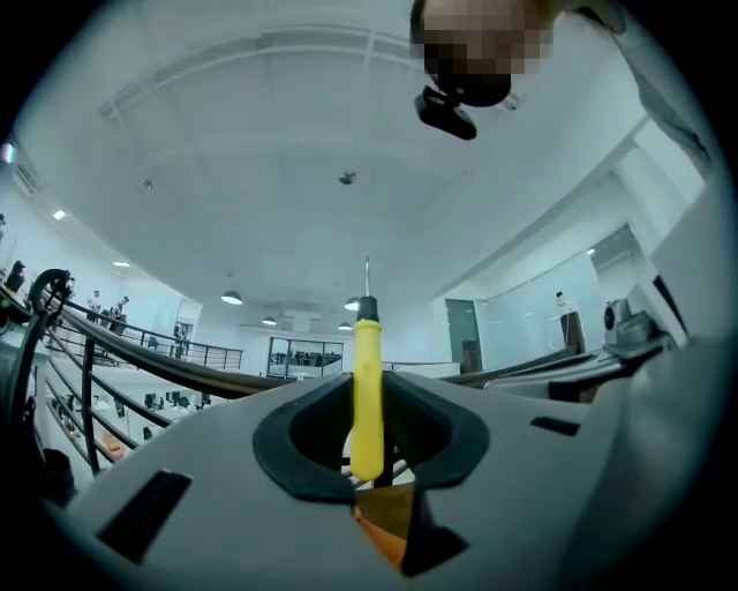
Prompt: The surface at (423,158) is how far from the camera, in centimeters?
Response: 193.6 centimeters.

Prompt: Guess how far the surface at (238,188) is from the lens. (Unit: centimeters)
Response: 215.5 centimeters.

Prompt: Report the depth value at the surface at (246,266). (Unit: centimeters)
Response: 383.0 centimeters.

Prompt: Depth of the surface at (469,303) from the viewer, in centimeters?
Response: 391.9 centimeters.

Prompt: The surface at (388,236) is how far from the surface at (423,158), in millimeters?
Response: 1604 millimeters.

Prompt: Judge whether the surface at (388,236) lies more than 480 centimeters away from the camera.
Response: No.

